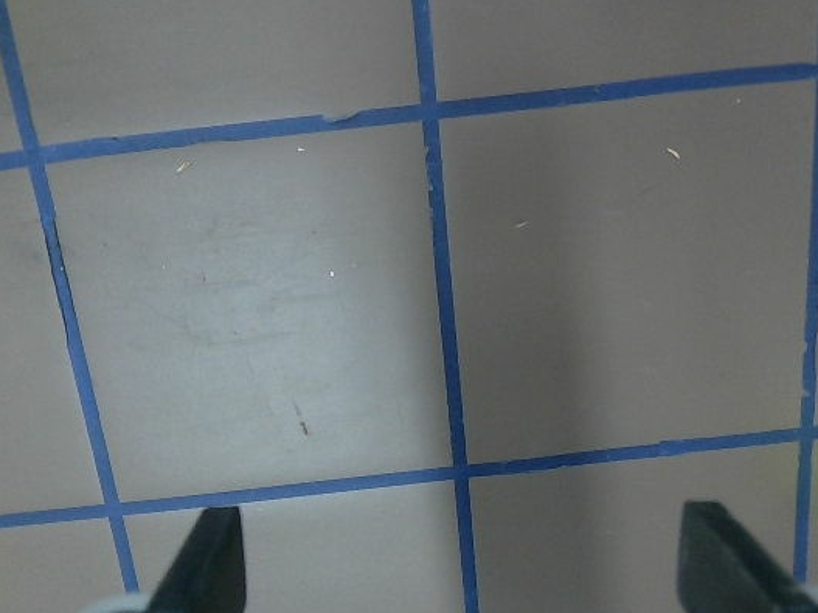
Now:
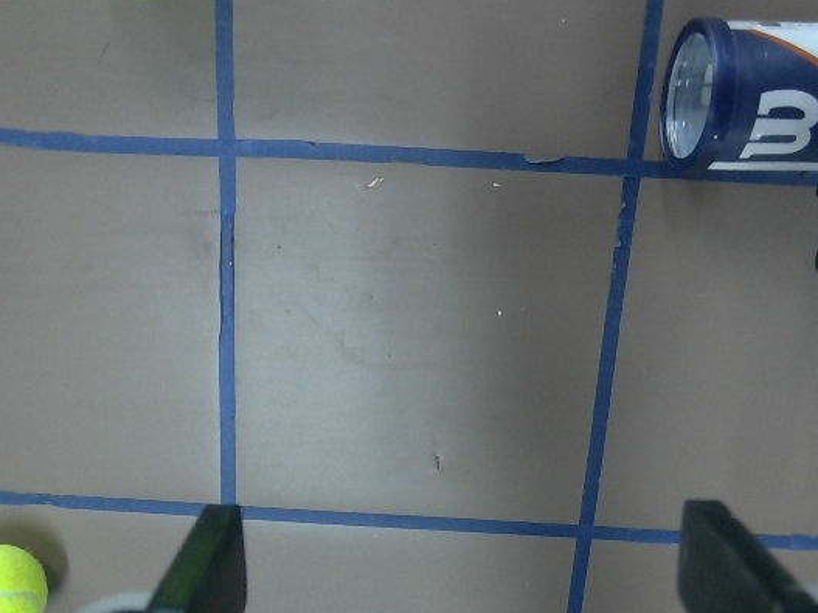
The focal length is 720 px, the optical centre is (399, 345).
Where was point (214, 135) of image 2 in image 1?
[19, 147]
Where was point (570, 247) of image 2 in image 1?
[385, 198]
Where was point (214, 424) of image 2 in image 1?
[81, 427]
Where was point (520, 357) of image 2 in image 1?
[361, 313]
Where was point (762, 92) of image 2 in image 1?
moved
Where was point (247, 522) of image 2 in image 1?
[134, 517]
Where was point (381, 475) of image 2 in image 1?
[252, 450]
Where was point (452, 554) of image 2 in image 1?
[337, 515]
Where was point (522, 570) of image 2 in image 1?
[408, 519]
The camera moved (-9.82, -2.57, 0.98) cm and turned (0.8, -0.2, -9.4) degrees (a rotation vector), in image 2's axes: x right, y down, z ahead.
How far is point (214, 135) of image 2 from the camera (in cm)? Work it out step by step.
Same point in image 1: (19, 147)
Lens distortion: small
Without the rotation = (19, 147) rotated by (-0.8, 0.2, 9.4) degrees = (60, 99)
Parallax in x = 60 − 214 = -154 px
Pixels from centre = 60 − 399 = -339 px
Depth = (focal length × move right − pixels from centre × move ahead) / parallax = (720 × (-9.82) − (-339) × 0.98) / (-154) = (-7070.4 − (-332.22)) / (-154) = -6738.18 / (-154) = 43.8 cm
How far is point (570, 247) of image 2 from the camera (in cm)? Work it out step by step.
Same point in image 1: (385, 198)
Lens distortion: small
Without the rotation = (385, 198) rotated by (-0.8, 0.2, 9.4) degrees = (411, 208)
Parallax in x = 411 − 570 = -159 px
Pixels from centre = 411 − 399 = 12 px
Depth = (focal length × move right − pixels from centre × move ahead) / parallax = (720 × (-9.82) − 12 × 0.98) / (-159) = (-7070.4 − 11.76) / (-159) = -7082.16 / (-159) = 44.5 cm
